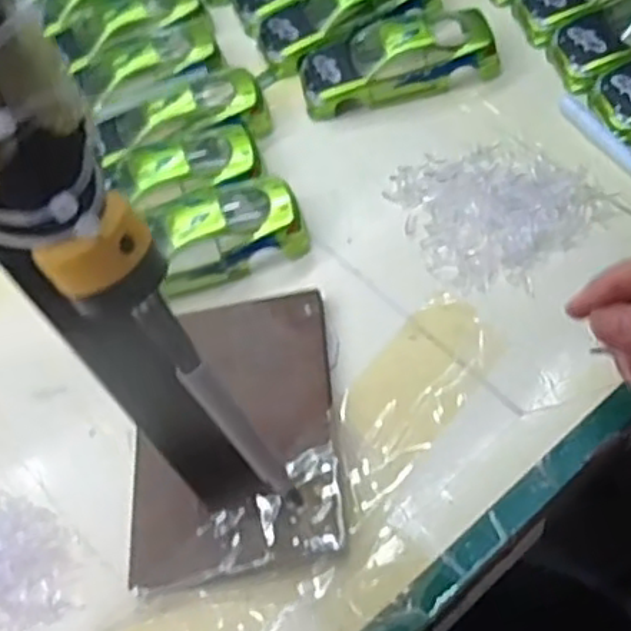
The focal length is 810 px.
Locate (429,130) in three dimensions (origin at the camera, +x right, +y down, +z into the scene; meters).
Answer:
(0.074, -0.116, 0.507)

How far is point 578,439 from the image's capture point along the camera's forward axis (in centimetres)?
37.7

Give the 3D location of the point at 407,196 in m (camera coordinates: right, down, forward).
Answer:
(0.056, -0.071, 0.483)

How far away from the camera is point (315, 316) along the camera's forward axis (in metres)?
0.44

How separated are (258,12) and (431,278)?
0.843 ft

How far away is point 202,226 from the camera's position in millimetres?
458

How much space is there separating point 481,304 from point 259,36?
27.2 cm

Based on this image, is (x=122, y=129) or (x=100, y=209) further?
(x=122, y=129)

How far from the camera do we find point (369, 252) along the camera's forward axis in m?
0.47

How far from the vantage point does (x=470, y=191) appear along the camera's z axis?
1.536ft

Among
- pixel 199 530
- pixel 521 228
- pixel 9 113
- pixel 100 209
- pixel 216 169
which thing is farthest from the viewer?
pixel 216 169

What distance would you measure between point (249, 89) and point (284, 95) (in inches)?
1.64

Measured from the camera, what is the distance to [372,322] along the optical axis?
17.36 inches

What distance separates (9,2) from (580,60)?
389 mm

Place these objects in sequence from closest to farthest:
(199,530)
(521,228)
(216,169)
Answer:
(199,530), (521,228), (216,169)

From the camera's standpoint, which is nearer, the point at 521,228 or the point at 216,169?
the point at 521,228

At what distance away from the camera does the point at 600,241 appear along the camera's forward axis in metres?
0.43

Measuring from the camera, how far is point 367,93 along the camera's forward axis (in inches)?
20.69

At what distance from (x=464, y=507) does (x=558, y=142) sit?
0.769 ft

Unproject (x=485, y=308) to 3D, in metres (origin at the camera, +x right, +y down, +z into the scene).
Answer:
(0.093, -0.004, 0.431)

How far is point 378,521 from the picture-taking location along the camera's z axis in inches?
14.65

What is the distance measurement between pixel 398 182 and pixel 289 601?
0.25 meters
